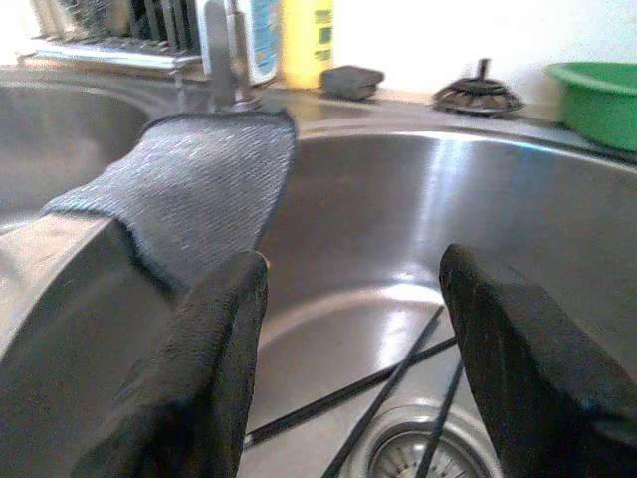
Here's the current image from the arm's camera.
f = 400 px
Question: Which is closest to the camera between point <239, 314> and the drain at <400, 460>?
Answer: point <239, 314>

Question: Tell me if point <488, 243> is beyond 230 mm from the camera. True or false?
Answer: true

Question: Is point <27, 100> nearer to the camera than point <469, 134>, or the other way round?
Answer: point <469, 134>

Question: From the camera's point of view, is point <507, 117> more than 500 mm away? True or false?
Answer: false

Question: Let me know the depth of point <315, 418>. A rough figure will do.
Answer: roughly 318 mm

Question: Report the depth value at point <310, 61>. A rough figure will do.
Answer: roughly 383 mm

